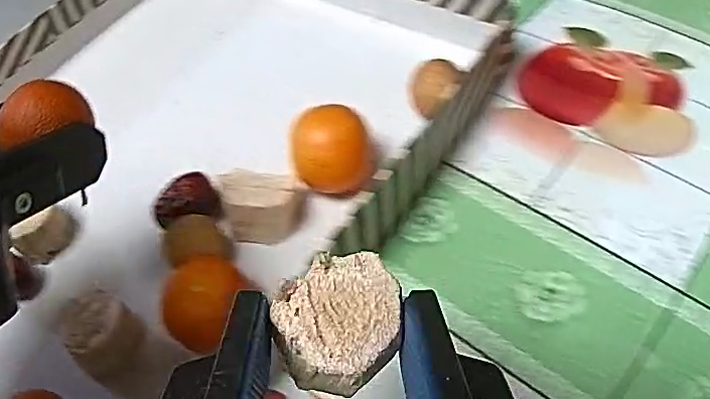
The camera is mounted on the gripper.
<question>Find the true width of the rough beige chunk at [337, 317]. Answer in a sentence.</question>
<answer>To grasp the rough beige chunk at [337, 317], the gripper must open about 0.026 metres.</answer>
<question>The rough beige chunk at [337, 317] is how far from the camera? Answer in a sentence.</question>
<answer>From where the picture was taken, the rough beige chunk at [337, 317] is about 0.114 metres away.</answer>
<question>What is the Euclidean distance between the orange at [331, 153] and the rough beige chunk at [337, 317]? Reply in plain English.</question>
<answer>Straight-line distance, the orange at [331, 153] to the rough beige chunk at [337, 317]: 0.122 metres.</answer>
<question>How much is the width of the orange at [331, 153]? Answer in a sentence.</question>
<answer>The physical width of the orange at [331, 153] comes out to 0.030 metres.</answer>
